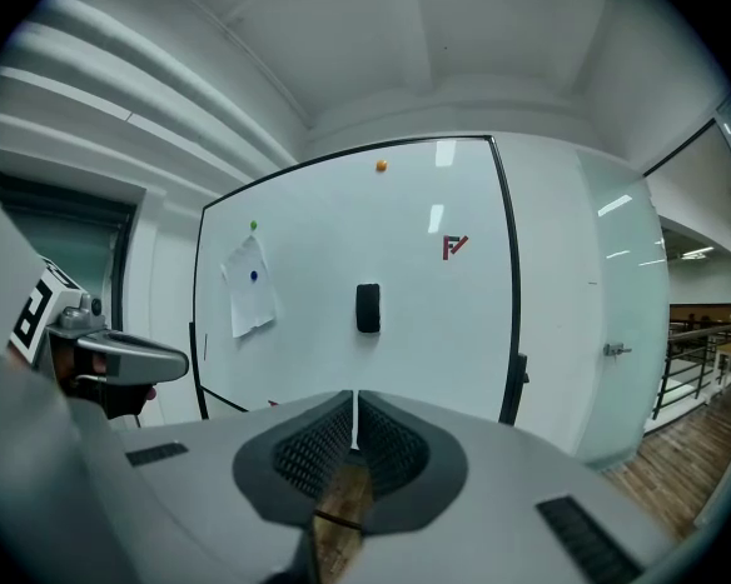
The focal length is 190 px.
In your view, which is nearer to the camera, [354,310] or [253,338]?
[354,310]

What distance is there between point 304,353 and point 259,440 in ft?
1.621

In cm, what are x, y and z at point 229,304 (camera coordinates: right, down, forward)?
(-50.8, 4.6, 61.1)

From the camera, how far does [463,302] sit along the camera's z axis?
401mm

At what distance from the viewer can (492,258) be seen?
1.271 feet

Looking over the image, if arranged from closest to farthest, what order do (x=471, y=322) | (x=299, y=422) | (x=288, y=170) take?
(x=299, y=422), (x=471, y=322), (x=288, y=170)

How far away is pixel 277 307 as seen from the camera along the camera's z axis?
542 millimetres

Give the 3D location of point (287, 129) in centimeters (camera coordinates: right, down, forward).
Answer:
(-72.7, -156.9, 140.1)

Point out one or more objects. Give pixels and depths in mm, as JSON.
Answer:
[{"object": "eraser", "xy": [368, 308], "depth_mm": 426}]

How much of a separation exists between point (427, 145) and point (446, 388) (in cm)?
62.9

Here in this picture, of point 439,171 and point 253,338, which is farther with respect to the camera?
point 253,338

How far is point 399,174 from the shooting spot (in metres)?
0.456

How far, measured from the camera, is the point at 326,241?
1.656ft

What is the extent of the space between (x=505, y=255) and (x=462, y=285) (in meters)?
0.125

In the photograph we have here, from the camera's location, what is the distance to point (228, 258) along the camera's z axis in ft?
2.044

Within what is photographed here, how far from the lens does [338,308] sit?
0.484 m

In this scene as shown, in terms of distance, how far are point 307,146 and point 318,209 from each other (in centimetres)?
173.6

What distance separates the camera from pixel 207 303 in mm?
659
